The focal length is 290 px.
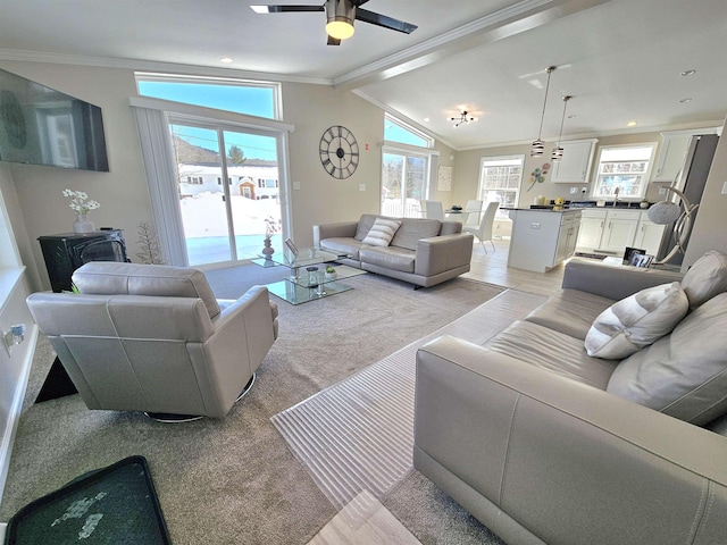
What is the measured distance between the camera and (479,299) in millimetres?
3150

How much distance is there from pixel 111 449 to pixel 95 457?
54 millimetres

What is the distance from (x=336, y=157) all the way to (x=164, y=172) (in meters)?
2.71

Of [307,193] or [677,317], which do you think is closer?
[677,317]

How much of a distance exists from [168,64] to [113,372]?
3.95 m

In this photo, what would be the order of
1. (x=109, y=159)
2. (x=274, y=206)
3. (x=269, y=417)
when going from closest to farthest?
1. (x=269, y=417)
2. (x=109, y=159)
3. (x=274, y=206)

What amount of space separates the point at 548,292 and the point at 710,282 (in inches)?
93.2

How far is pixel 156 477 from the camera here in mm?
1190

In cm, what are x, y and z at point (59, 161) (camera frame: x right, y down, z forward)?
(-286, -104, 276)

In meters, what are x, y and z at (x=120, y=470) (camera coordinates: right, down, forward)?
(-1.00, 0.82, 1.21)

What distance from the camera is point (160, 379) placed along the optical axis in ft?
4.23

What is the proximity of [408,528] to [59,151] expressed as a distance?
4.01 metres

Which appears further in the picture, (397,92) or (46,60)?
(397,92)

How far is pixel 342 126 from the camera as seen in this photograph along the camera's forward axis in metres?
5.27

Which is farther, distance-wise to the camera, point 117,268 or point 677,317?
point 117,268

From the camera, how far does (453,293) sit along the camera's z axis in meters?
3.31

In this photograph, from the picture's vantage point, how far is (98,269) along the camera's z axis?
1.26 m

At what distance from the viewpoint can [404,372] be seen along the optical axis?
73.0 inches

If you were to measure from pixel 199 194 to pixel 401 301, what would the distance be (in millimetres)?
3198

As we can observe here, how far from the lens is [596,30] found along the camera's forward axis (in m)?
3.04

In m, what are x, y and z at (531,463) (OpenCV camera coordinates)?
(0.42, 0.48, 0.74)

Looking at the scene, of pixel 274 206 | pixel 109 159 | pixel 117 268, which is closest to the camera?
pixel 117 268

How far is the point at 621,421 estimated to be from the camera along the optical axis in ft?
2.10
